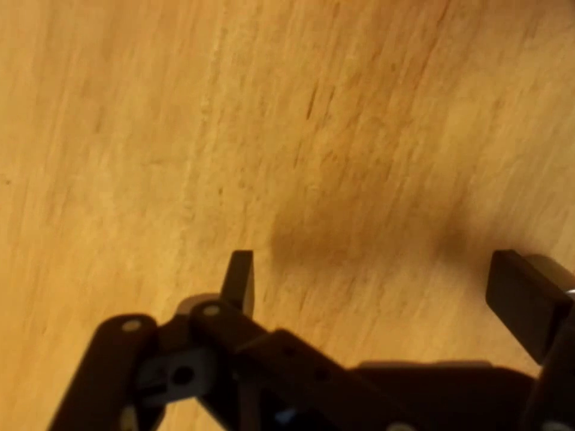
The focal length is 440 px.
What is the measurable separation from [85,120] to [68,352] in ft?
0.35

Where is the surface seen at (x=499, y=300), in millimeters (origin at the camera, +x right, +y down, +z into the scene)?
(74, 30, 152)

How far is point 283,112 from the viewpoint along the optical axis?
161 millimetres

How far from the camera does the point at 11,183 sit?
17.9 centimetres

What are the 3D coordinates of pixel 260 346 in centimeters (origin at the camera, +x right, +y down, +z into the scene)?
(-0.6, 2.7, 9.2)

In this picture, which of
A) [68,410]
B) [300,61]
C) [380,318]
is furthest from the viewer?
[380,318]

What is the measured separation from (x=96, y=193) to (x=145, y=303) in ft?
0.17

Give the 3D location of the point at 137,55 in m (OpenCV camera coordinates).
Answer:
(-0.054, -0.058, 0.160)

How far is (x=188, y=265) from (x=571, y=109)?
15.4 centimetres

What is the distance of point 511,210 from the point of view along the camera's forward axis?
164 mm

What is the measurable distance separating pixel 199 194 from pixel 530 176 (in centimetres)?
12.5

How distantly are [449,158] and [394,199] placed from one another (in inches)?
0.97

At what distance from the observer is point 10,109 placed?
17.0cm

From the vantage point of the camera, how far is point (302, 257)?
0.18 metres

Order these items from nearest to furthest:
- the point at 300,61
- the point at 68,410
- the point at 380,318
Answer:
the point at 68,410 → the point at 300,61 → the point at 380,318

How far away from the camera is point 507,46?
14.8 centimetres

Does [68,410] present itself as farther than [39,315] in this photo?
No

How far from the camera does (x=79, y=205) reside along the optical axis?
0.18m

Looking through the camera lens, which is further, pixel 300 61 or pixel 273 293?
pixel 273 293

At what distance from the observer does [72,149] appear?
172mm

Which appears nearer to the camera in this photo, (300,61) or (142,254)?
(300,61)

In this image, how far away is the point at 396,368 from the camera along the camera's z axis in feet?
0.31

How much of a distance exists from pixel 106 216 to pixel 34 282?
4.7 cm
